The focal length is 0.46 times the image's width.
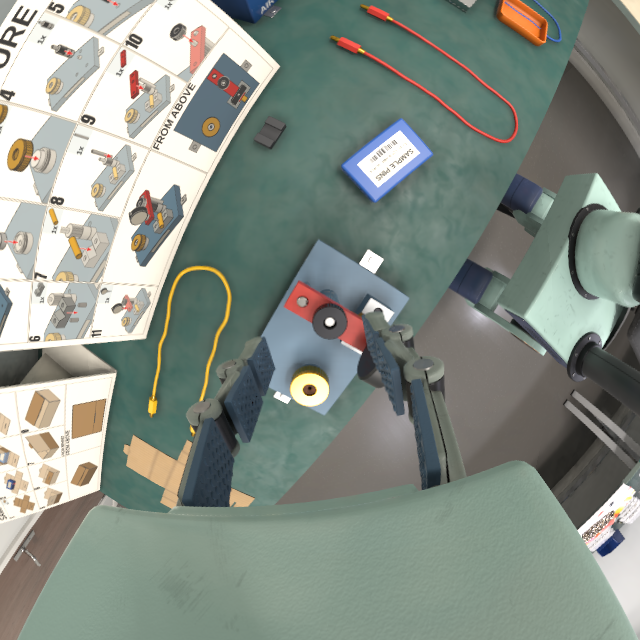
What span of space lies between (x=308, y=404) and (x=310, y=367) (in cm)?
4.7

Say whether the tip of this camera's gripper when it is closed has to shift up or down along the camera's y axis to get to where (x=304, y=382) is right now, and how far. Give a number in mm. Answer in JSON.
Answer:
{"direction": "down", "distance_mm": 54}

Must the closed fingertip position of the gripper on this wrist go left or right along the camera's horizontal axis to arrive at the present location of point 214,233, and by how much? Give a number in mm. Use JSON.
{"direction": "left", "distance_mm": 132}

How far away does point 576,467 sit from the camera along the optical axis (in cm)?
159.7

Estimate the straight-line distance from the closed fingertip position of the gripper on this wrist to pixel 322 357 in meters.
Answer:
0.210

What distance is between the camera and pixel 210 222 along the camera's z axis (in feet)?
1.131

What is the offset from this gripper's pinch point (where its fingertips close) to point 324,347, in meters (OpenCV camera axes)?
(0.008, 0.014, 0.204)

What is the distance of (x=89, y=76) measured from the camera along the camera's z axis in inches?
5.32

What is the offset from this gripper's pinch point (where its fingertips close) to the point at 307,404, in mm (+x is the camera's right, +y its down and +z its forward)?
(-14, 84, 190)

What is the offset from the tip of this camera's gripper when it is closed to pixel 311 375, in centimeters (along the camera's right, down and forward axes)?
(-0.8, 4.5, 17.7)

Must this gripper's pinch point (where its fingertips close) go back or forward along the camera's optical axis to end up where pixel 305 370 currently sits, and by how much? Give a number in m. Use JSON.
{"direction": "forward", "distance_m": 0.184}

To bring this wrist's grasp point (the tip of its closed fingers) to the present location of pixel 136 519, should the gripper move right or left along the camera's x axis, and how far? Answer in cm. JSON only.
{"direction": "left", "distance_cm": 3.4}

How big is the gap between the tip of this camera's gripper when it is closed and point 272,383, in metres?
0.238

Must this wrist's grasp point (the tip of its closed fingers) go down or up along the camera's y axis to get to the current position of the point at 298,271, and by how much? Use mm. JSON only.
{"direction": "up", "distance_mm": 81}

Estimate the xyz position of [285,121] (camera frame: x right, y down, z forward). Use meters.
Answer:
(-0.042, -0.243, 0.306)

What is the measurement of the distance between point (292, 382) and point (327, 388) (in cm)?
4.3

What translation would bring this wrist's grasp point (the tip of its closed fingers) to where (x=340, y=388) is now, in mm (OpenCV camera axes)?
(30, 71, 223)

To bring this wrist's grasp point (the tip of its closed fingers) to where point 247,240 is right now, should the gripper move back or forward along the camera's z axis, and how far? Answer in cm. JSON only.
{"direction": "forward", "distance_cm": 18.4}

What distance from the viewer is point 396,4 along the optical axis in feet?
0.786

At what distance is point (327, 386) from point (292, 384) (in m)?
0.042
